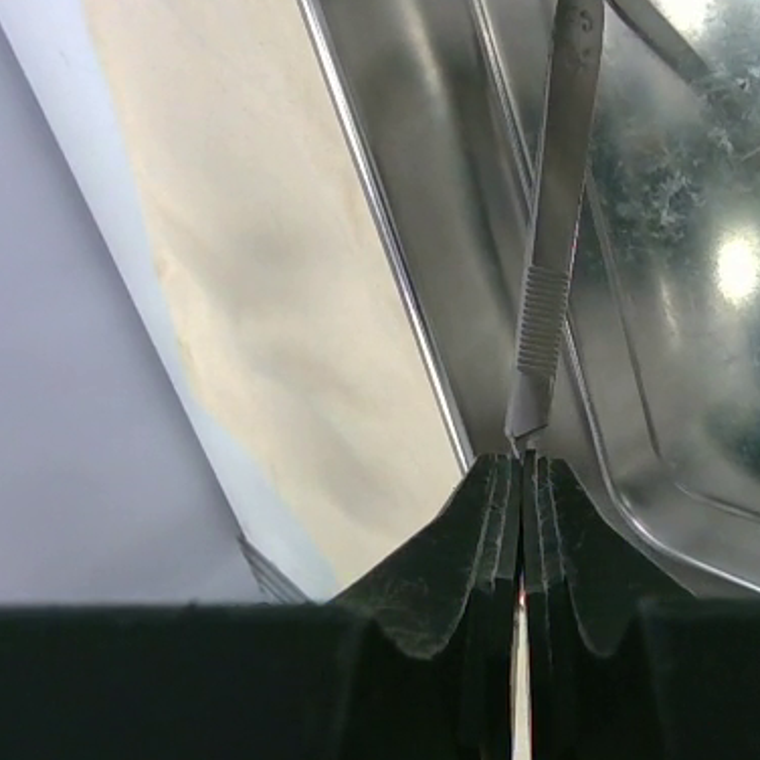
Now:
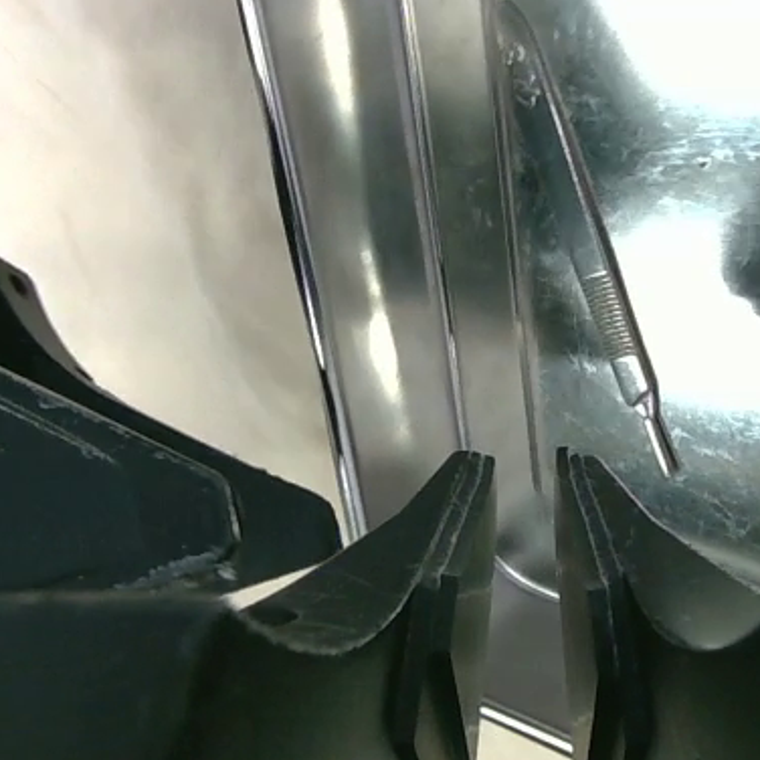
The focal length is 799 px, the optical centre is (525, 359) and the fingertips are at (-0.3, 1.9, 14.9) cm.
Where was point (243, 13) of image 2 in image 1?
[311, 28]
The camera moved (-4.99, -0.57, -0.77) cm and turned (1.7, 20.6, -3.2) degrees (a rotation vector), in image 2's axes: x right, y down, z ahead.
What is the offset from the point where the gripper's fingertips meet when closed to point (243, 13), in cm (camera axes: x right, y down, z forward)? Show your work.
Match in image 1: (311, 28)
Lens distortion: small
With the camera's turn undone = (311, 28) rotated by (-1.7, -20.6, 3.2) degrees = (-17, -23)
Parallax in x = -17 - 243 = -260 px
Pixels from centre = -17 - 525 = -542 px
Depth = (focal length * move right - pixels from centre * move ahead) / parallax = (799 * (-4.99) - (-542) * (-0.77)) / (-260) = (-3987.01 - 417.34) / (-260) = -4404.35 / (-260) = 16.9 cm
Right of the camera = (x - centre x) * depth / focal length = (243 - 525) * 16.9 / 799 = -6.0 cm
Down from the camera = (y - centre y) * depth / focal length = (13 - 359) * 16.9 / 799 = -7.3 cm
From the fingertips = (right, down, depth) - fingertips = (-6.0, -7.3, 16.9) - (-0.3, 1.9, 14.9) = (-5.7, -9.2, 2.0) cm
Would the fingertips close on that exact spot? no
